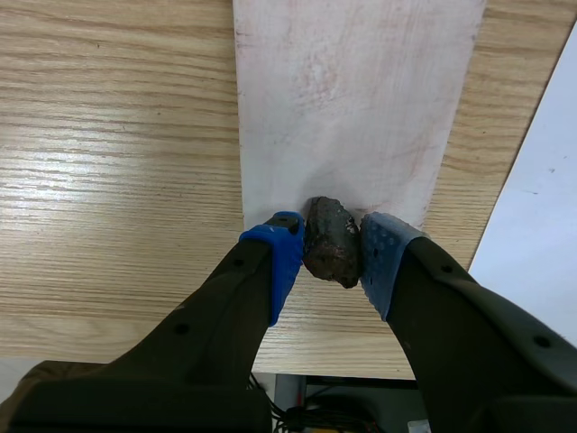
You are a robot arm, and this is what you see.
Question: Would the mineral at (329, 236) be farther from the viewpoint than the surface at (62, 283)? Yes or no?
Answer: no

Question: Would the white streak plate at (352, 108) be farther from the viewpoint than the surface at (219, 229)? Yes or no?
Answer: no

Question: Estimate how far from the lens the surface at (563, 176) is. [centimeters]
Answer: 12.1 cm

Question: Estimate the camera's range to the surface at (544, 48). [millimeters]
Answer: 99 mm

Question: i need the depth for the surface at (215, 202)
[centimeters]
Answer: 12.9 cm

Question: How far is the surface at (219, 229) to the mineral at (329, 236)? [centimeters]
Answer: 4.2 cm

